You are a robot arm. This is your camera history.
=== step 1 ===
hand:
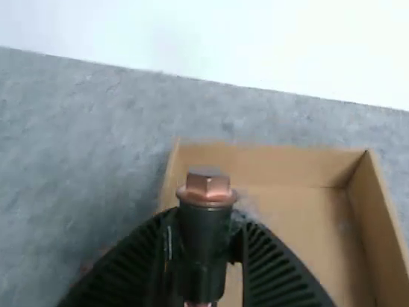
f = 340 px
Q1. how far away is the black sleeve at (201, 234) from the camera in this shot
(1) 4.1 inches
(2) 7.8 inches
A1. (1)

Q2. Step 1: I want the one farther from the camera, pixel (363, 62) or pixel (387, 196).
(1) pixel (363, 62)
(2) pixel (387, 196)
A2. (1)

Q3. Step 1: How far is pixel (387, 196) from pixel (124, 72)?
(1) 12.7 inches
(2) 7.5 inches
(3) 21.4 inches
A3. (1)

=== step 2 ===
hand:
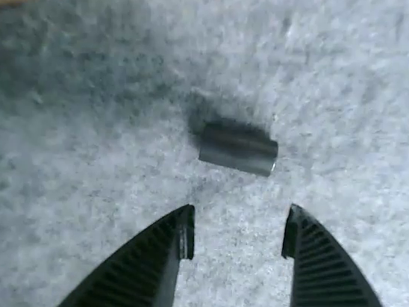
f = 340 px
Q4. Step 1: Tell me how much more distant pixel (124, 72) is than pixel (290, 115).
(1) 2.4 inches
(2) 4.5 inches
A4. (1)

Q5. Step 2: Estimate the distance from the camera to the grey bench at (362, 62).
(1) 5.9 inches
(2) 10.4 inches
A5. (1)

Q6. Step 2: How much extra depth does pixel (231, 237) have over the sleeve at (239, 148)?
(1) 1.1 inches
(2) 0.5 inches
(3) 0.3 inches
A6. (1)

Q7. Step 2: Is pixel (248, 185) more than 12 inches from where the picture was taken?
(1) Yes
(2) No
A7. (2)

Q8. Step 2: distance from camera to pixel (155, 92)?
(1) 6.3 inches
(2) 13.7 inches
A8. (1)

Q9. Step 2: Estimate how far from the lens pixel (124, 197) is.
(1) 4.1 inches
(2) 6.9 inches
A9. (2)

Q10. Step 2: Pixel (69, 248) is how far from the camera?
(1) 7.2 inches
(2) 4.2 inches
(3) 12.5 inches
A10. (1)

